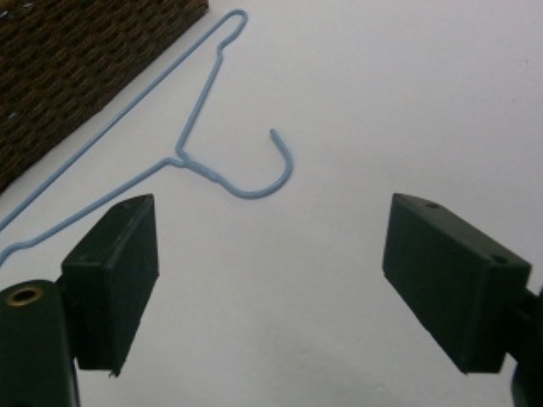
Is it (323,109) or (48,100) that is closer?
(323,109)

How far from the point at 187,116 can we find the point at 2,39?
6.37 inches

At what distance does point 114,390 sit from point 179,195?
0.131m

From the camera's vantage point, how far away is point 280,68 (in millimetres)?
325

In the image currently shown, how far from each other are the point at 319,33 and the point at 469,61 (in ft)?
0.427

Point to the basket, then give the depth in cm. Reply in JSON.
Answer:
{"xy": [5, 83], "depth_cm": 29.3}

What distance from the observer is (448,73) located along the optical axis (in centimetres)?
27.0

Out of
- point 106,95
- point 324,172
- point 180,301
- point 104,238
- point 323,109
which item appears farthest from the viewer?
point 106,95

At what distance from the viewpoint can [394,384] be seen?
0.547 ft

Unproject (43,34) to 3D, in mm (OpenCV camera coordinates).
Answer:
(-199, -147, 302)

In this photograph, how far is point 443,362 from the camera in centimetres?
16.8

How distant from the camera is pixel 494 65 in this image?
0.264m

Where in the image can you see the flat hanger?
(201, 170)

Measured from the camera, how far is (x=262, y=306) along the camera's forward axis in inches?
7.94

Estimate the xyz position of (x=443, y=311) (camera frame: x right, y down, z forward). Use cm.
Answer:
(3.6, 2.3, 8.2)

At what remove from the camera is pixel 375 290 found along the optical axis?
0.632 ft

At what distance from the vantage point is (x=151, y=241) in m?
0.095

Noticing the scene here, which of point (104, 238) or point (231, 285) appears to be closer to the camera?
point (104, 238)

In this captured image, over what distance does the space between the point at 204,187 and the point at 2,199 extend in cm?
20.7
